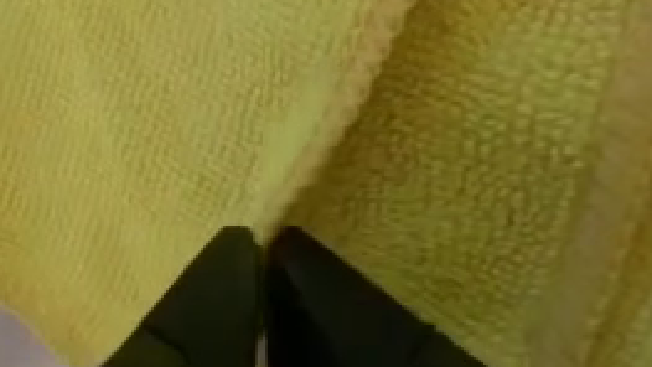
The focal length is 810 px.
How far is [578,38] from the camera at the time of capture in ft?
0.310

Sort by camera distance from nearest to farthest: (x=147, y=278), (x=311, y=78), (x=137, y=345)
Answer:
(x=137, y=345) → (x=311, y=78) → (x=147, y=278)

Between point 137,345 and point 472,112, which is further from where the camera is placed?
point 472,112

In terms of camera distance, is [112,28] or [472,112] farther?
[112,28]

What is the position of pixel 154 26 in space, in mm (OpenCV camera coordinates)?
(-28, -25, 125)

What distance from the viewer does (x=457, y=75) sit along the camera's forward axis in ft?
0.334

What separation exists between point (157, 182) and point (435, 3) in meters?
0.055

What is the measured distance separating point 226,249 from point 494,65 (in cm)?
3.9

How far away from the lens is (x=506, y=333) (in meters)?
0.107

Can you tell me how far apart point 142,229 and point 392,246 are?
0.045 metres

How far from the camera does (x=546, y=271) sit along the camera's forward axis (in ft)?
0.337

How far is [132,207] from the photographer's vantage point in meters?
0.134

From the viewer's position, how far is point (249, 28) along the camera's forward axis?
11.5 cm

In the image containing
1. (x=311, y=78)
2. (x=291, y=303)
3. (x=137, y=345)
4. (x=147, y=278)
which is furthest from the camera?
(x=147, y=278)

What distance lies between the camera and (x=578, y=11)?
94 millimetres

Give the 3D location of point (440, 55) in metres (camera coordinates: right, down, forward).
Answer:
(0.014, -0.016, 0.102)

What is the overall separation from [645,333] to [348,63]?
1.84 inches

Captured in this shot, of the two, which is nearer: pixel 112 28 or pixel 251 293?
pixel 251 293

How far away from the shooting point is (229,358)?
68mm

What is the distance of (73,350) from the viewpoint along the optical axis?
149mm

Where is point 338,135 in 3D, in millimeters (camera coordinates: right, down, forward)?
(1, -7, 109)
